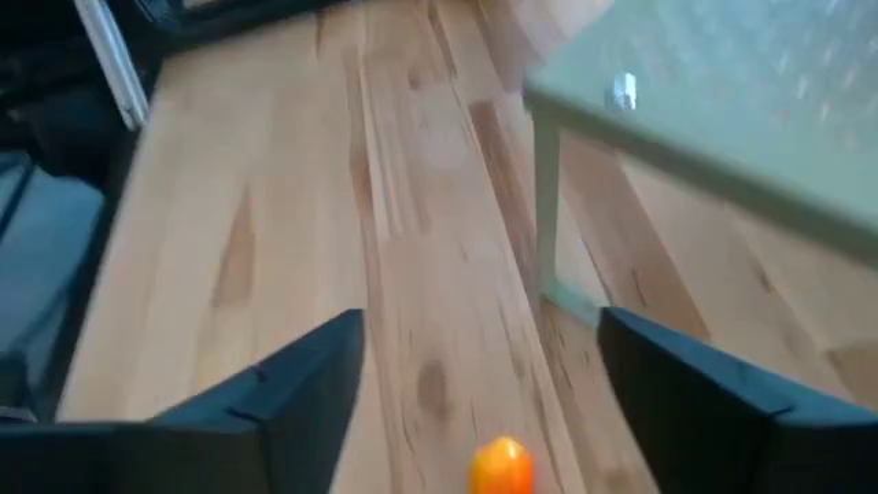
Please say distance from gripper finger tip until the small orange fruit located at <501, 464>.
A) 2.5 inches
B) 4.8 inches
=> B)
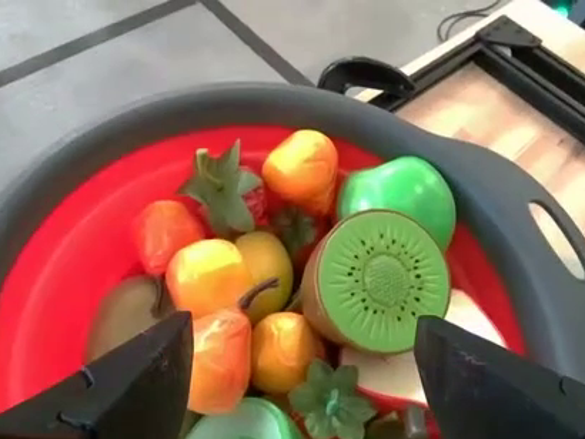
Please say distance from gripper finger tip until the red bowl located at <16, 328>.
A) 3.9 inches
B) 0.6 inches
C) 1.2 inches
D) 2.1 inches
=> A)
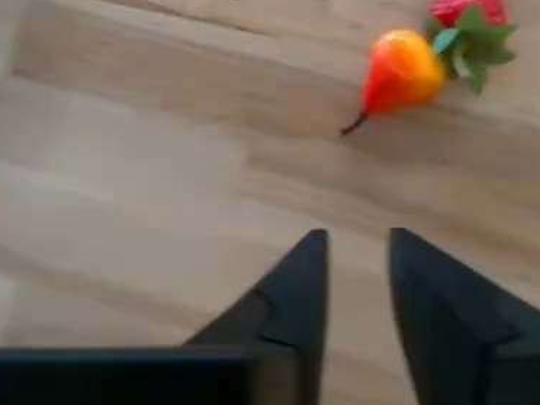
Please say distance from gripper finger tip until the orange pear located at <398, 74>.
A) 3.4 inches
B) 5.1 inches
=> A)
